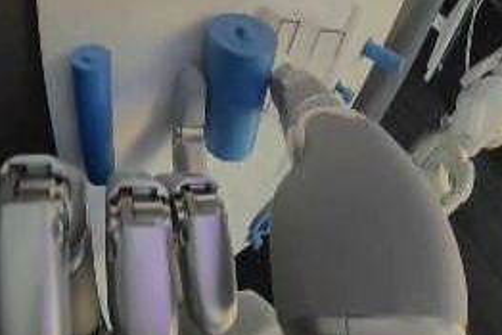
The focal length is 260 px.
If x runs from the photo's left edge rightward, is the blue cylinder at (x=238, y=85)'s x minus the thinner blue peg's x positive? yes
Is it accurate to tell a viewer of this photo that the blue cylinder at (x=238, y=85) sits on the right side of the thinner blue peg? yes
